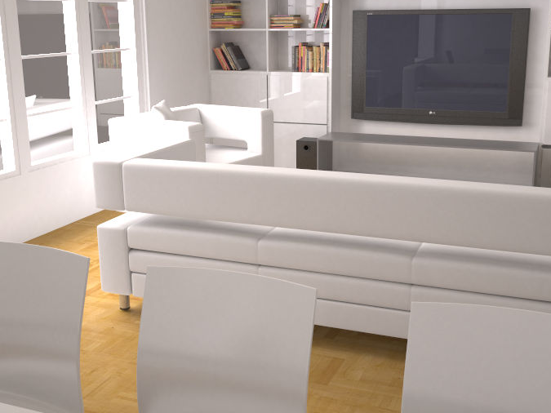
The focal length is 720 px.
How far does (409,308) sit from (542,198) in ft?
2.52

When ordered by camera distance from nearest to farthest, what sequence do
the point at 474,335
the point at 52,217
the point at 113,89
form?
the point at 474,335, the point at 52,217, the point at 113,89

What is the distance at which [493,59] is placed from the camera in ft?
21.9

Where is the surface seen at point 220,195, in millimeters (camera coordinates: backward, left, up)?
(-3496, 264, 54)

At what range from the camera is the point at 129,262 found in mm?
3814

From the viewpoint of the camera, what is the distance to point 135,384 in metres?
3.19

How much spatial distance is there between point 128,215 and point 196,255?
580 mm

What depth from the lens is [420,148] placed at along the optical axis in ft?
23.7

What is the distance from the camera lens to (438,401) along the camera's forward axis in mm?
1629

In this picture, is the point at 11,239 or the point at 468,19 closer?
the point at 11,239

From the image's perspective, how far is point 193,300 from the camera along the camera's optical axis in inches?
74.1

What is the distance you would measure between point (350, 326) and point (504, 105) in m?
4.08

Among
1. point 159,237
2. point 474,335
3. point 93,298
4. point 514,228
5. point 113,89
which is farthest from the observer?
point 113,89

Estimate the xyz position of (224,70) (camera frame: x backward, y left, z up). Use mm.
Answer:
(-7556, 529, 1423)

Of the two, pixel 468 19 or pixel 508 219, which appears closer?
pixel 508 219

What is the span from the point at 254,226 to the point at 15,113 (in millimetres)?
2287

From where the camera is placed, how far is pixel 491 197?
3.00 m

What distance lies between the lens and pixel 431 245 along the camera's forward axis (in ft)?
11.0

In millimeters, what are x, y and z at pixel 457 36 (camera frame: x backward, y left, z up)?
(-6755, -1708, 1597)

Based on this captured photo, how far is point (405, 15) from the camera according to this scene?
6.89m

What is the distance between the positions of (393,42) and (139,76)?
2.46 m

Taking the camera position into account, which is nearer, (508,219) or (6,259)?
(6,259)

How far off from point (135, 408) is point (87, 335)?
2.66 feet
